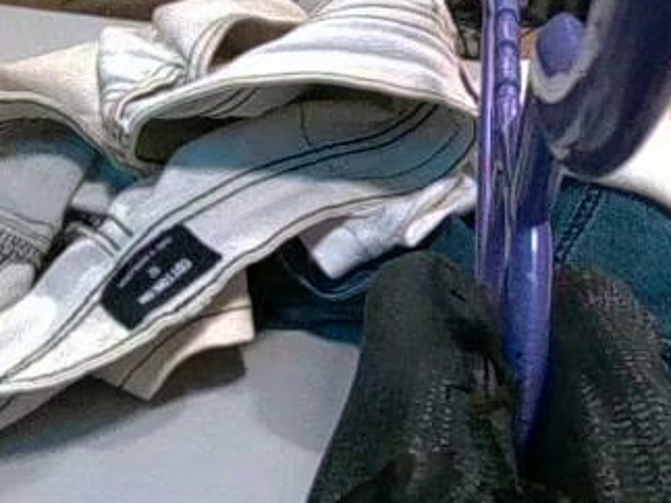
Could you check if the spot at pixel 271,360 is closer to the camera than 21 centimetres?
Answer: No.
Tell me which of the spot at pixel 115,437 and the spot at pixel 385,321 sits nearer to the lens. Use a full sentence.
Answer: Looking at the spot at pixel 115,437 and the spot at pixel 385,321, what sits nearer the lens is the spot at pixel 385,321.
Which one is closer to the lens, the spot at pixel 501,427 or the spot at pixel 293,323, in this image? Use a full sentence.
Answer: Comparing the spot at pixel 501,427 and the spot at pixel 293,323, the smaller distance from the camera belongs to the spot at pixel 501,427.
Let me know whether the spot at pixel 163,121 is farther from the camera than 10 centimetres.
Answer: Yes.
